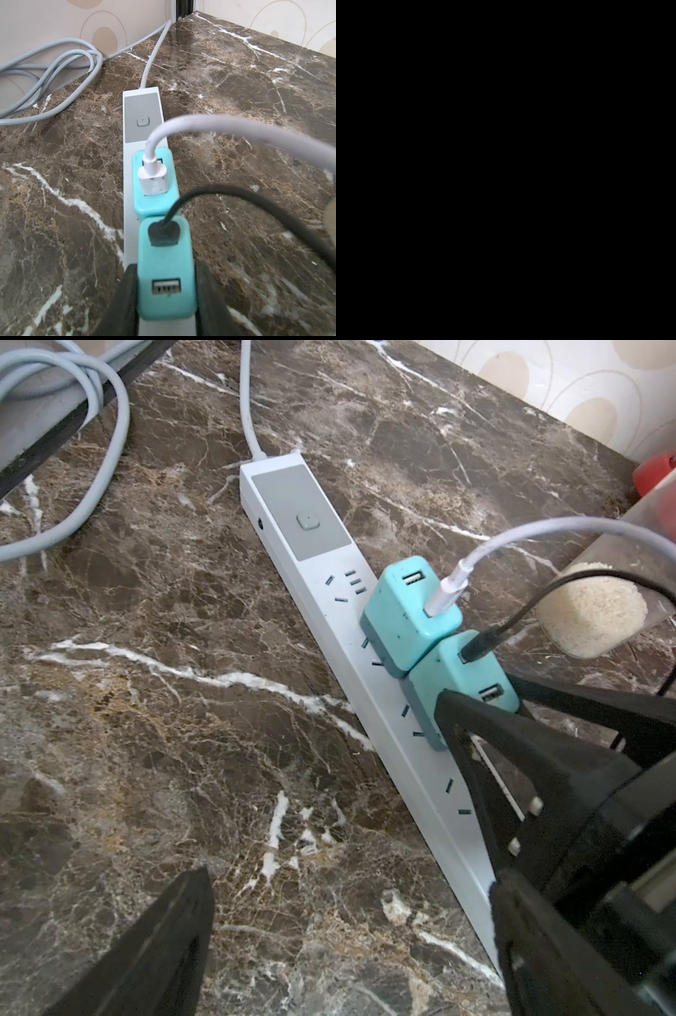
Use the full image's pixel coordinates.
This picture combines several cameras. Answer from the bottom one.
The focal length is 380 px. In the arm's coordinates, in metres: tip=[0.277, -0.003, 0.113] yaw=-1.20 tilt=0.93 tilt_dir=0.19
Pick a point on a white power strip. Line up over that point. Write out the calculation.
White power strip: pixel (315, 586)
Going straight down, the gripper lands at: (296, 880)
Gap right in the image ≈ -0.001 m
Gap up in the image ≈ 0.144 m
Image right, in the arm's axes = (cos(yaw), sin(yaw)) = (cos(-1.20), sin(-1.20)) = (0.362, -0.932)
Image up, in the arm's axes = (-sin(yaw), cos(yaw)) = (0.932, 0.362)
Move = gap right × image right + gap up × image up = -0.001 × (0.362, -0.932) + 0.144 × (0.932, 0.362) = (0.134, 0.053) m
Goal = tip + move = (0.277, -0.003) + (0.134, 0.053) = (0.411, 0.050) m
Distance to move = √(0.134² + 0.053²) = 0.144 m
Lined up before the move (within 0.02 m)? 0.144 ≥ 0.02, so no
